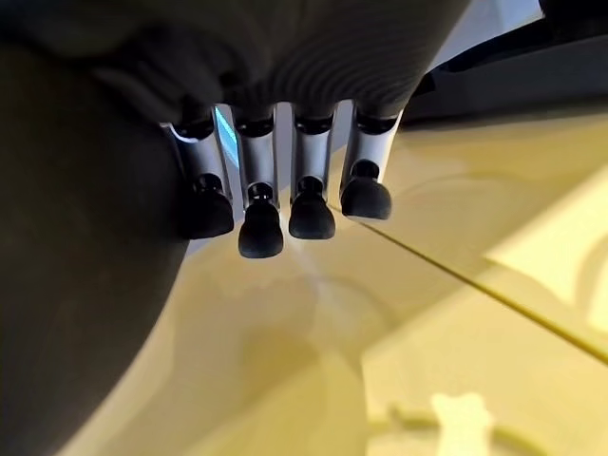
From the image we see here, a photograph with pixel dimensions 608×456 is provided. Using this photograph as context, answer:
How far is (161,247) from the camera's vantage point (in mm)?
76

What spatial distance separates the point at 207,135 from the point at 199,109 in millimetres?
16

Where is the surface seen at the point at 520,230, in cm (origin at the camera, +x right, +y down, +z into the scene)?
(12.5, -0.7, 16.3)

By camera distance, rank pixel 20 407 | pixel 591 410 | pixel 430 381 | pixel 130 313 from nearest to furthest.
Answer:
pixel 20 407, pixel 130 313, pixel 591 410, pixel 430 381

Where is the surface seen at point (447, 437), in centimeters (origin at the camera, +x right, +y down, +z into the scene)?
(5.6, 6.9, 10.6)

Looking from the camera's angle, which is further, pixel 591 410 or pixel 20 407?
pixel 591 410

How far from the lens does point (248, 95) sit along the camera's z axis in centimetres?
6.9

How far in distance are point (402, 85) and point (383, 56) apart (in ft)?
0.041

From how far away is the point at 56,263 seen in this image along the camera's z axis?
0.159 ft

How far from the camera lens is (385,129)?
0.305ft

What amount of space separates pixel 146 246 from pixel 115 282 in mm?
12

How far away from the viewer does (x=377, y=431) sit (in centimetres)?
12.5

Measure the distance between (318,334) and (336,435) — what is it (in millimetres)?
65

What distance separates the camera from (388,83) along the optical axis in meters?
0.070

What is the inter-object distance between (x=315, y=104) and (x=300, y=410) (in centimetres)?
14.7

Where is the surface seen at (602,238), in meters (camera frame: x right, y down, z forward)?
(0.136, -0.002, 0.129)

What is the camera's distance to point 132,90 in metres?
0.058

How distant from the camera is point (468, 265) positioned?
166 millimetres

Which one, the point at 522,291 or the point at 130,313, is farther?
the point at 522,291

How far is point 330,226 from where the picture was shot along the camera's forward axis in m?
0.115

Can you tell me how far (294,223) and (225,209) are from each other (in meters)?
0.028

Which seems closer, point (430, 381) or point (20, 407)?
point (20, 407)

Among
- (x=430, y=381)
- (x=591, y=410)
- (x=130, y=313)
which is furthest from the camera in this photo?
(x=430, y=381)
